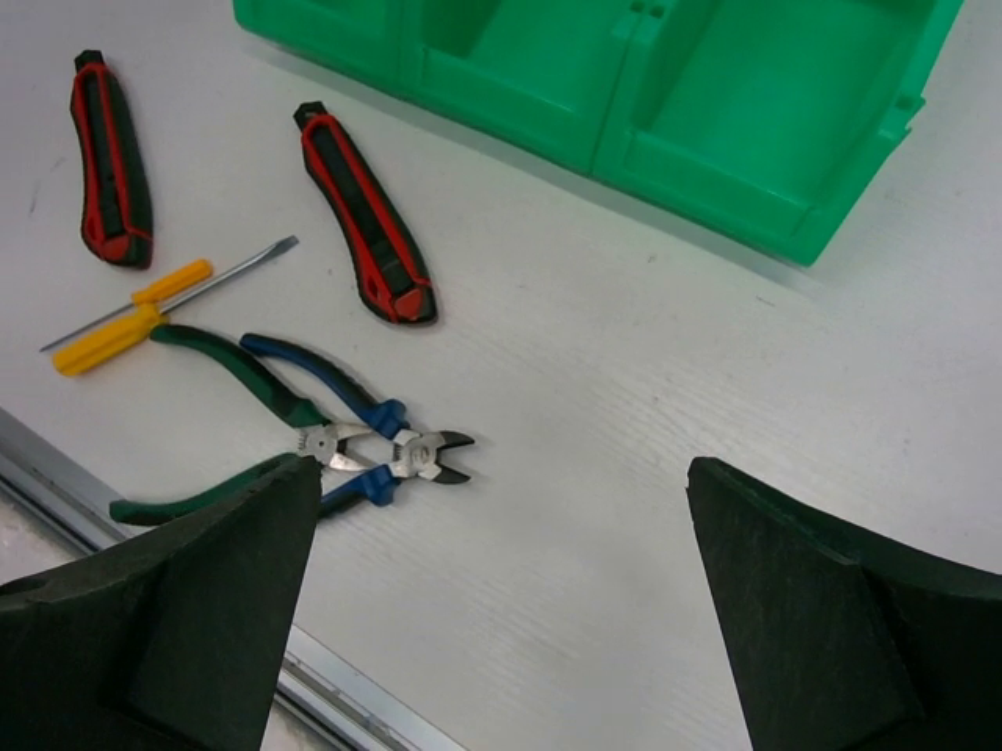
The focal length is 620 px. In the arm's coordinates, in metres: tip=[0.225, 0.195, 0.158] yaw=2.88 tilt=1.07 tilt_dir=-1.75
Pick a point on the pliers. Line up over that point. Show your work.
Pliers: pixel (324, 437)
Spot straight below the gripper: (556, 499)
Offset right in the picture ≈ -0.120 m
Offset up in the picture ≈ 0.034 m
Picture right, in the arm's axes = (cos(yaw), sin(yaw)) = (cos(2.88), sin(2.88)) = (-0.966, 0.259)
Picture up, in the arm's axes = (-sin(yaw), cos(yaw)) = (-0.259, -0.966)
Move = offset right × picture right + offset up × picture up = -0.120 × (-0.966, 0.259) + 0.034 × (-0.259, -0.966) = (0.107, -0.064) m
Target = tip + move = (0.225, 0.195) + (0.107, -0.064) = (0.332, 0.131) m
Distance to move = √(0.107² + (-0.064)²) = 0.125 m
Lined up to begin with (within 0.02 m)? 0.125 ≥ 0.02, so no
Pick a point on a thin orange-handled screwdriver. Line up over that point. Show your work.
Thin orange-handled screwdriver: pixel (196, 273)
Spot straight below the gripper: (556, 499)
Offset right in the picture ≈ -0.209 m
Offset up in the picture ≈ 0.135 m
Picture right, in the arm's axes = (cos(yaw), sin(yaw)) = (cos(2.88), sin(2.88)) = (-0.966, 0.259)
Picture up, in the arm's axes = (-sin(yaw), cos(yaw)) = (-0.259, -0.966)
Move = offset right × picture right + offset up × picture up = -0.209 × (-0.966, 0.259) + 0.135 × (-0.259, -0.966) = (0.167, -0.185) m
Target = tip + move = (0.225, 0.195) + (0.167, -0.185) = (0.392, 0.010) m
Distance to move = √(0.167² + (-0.185)²) = 0.249 m
Lined up to begin with (within 0.02 m)? 0.249 ≥ 0.02, so no
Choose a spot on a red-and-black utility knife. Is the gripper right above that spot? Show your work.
Red-and-black utility knife: pixel (392, 273)
Spot straight below the gripper: (556, 499)
Offset right in the picture ≈ -0.083 m
Offset up in the picture ≈ 0.121 m
Picture right, in the arm's axes = (cos(yaw), sin(yaw)) = (cos(2.88), sin(2.88)) = (-0.966, 0.259)
Picture up, in the arm's axes = (-sin(yaw), cos(yaw)) = (-0.259, -0.966)
Move = offset right × picture right + offset up × picture up = -0.083 × (-0.966, 0.259) + 0.121 × (-0.259, -0.966) = (0.049, -0.138) m
Target = tip + move = (0.225, 0.195) + (0.049, -0.138) = (0.274, 0.057) m
Distance to move = √(0.049² + (-0.138)²) = 0.146 m
Lined up (within 0.02 m)? 0.146 ≥ 0.02, so no
